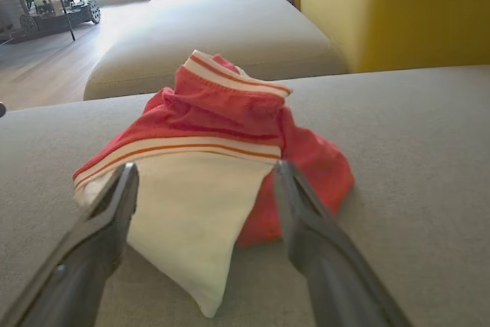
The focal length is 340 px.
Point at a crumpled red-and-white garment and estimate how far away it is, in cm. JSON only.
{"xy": [227, 110], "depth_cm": 24.4}
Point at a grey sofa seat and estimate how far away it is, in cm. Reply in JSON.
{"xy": [480, 178], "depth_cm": 24.2}
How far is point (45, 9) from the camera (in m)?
2.750
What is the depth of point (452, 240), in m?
0.207
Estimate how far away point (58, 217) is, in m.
0.279
